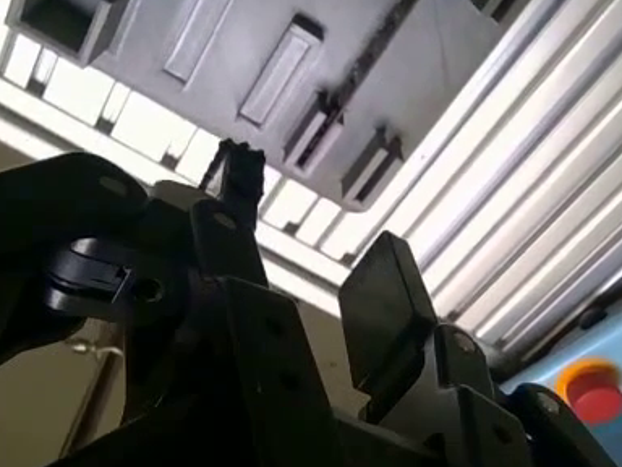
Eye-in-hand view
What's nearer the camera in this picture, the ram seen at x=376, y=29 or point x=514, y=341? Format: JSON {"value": "ram seen at x=376, y=29"}
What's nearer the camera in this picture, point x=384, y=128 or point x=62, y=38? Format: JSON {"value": "point x=62, y=38"}
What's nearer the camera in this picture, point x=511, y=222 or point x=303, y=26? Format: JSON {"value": "point x=303, y=26"}
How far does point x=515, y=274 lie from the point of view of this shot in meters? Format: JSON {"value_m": 0.388}
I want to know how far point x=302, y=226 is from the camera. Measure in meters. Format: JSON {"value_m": 0.374}
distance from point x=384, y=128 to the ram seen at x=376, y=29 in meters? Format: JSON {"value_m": 0.050}
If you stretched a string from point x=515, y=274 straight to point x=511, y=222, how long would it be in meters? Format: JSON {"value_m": 0.037}
